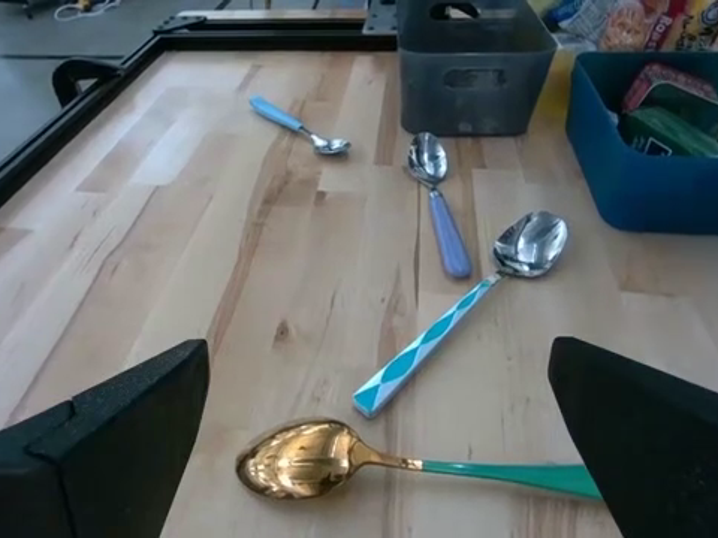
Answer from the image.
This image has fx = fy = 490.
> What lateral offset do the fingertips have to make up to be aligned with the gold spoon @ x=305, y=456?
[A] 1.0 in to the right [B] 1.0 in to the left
B
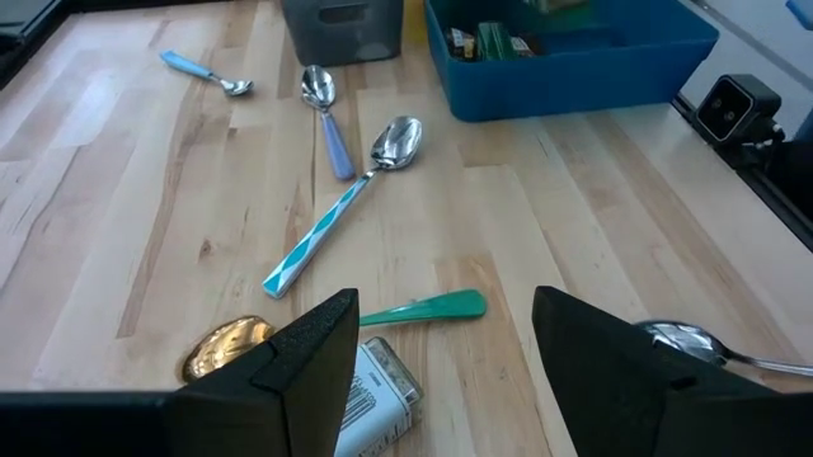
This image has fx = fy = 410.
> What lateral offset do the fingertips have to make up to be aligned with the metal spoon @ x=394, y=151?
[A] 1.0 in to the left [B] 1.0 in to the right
A
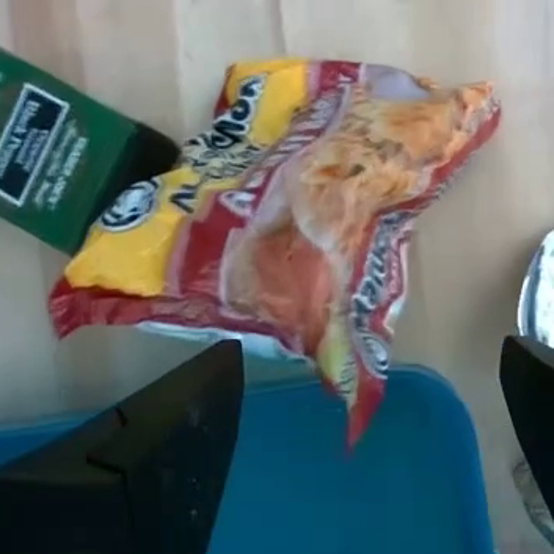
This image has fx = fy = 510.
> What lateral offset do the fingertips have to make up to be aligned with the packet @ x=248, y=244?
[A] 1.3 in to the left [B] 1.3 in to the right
A
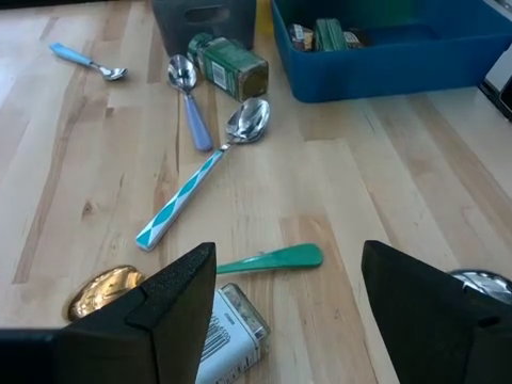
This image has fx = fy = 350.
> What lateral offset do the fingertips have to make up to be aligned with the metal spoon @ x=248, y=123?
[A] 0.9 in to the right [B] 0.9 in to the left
B
